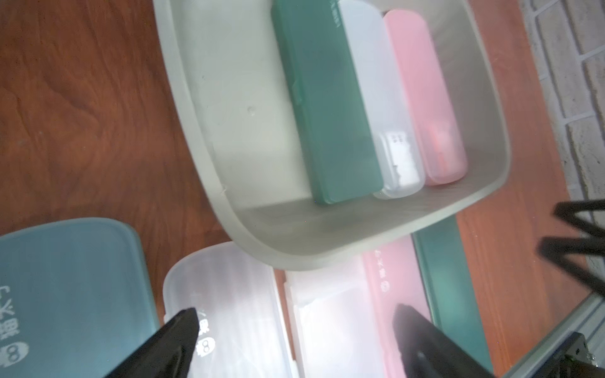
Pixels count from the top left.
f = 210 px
From where the picture was taken, point (215,224) is about 6 inches away.
The depth of point (271,18) is 8 inches.
The distance from point (65,157) to point (204,243) is 4 inches.
Of point (502,262) and point (204,243), the one nearer the lens is point (204,243).
